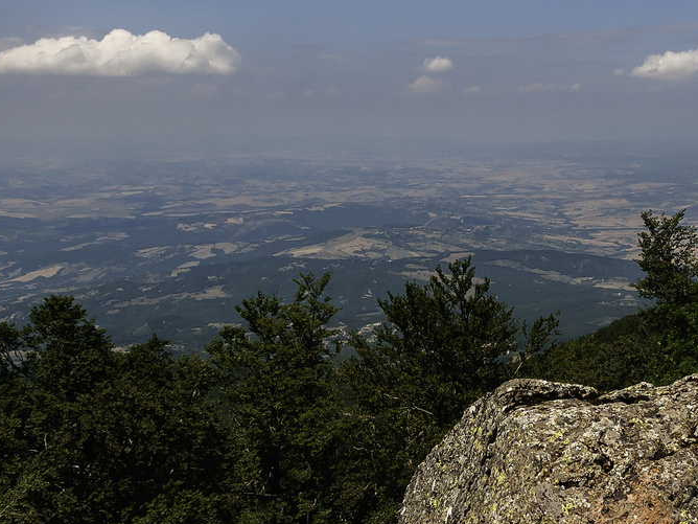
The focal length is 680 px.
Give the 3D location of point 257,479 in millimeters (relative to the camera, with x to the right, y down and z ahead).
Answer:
(-3573, 9792, 33890)

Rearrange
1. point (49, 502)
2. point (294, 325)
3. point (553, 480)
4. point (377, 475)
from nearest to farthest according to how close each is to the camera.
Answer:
point (553, 480)
point (49, 502)
point (377, 475)
point (294, 325)

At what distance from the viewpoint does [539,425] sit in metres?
7.52

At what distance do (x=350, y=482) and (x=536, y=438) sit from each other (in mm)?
27962

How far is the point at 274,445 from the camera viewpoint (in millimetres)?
33608

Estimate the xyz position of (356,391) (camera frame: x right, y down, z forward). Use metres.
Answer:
(1.00, 7.31, 40.56)

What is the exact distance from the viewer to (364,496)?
3481 cm

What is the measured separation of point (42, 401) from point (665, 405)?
38584 millimetres

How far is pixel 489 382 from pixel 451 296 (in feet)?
17.5

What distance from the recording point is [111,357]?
45.2m

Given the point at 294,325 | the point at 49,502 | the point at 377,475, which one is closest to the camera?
the point at 49,502

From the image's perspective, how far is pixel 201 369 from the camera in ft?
135

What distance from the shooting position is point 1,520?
90.4 ft

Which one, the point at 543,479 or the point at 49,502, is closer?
the point at 543,479

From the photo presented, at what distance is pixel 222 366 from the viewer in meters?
41.7

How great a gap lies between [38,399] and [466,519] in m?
39.1

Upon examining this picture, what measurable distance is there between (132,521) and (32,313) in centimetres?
2110

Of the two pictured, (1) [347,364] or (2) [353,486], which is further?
(1) [347,364]

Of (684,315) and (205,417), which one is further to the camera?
(205,417)

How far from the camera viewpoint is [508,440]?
25.2 feet

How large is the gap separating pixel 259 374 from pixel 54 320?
17794mm

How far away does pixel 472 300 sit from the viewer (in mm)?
39012

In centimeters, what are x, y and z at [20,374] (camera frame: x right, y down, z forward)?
(-2074, 716, 5261)
